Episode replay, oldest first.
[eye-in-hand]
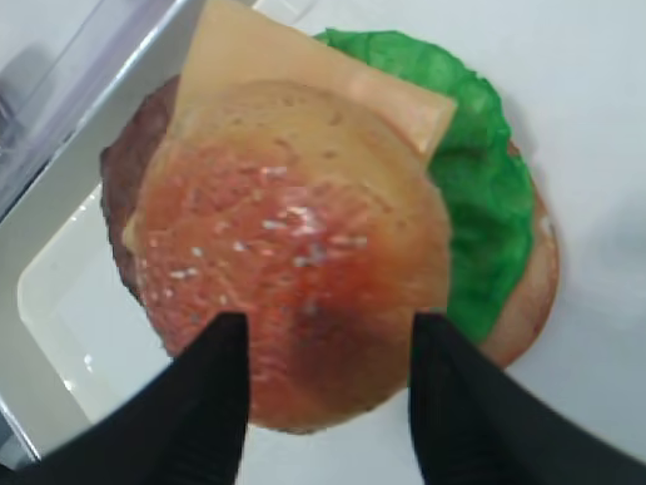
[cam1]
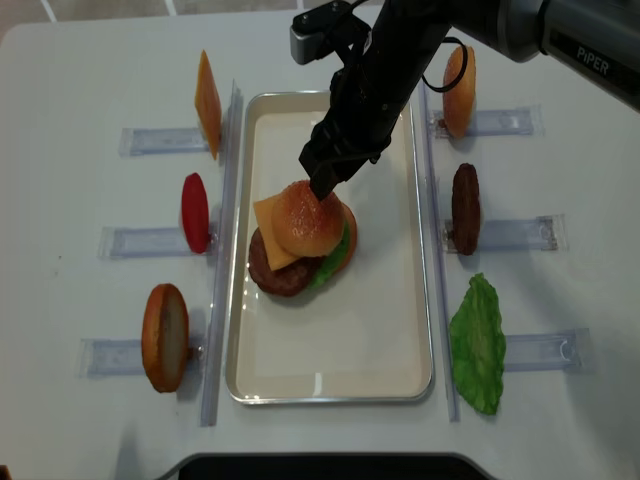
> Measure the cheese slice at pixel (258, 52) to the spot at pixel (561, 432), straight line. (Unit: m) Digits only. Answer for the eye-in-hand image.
0.133
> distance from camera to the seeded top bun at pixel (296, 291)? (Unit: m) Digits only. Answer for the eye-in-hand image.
0.127
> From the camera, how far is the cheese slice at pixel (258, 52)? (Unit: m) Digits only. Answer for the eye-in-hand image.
0.173
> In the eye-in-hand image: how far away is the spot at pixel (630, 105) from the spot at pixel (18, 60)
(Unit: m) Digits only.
0.254
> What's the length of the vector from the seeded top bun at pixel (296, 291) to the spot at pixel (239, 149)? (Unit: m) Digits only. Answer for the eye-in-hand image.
0.033
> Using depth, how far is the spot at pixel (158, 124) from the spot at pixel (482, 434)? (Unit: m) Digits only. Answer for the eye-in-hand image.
0.155
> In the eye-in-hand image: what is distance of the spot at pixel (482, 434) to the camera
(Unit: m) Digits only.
0.077
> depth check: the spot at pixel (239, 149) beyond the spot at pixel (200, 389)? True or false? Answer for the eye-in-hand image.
true
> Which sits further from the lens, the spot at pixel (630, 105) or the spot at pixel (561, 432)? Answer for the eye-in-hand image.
spot at pixel (630, 105)
